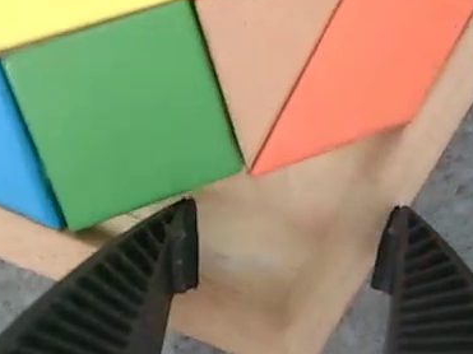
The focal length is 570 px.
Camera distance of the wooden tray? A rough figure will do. 128 mm
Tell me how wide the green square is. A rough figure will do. 37 mm
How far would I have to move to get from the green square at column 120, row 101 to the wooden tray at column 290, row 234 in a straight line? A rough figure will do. 48 mm
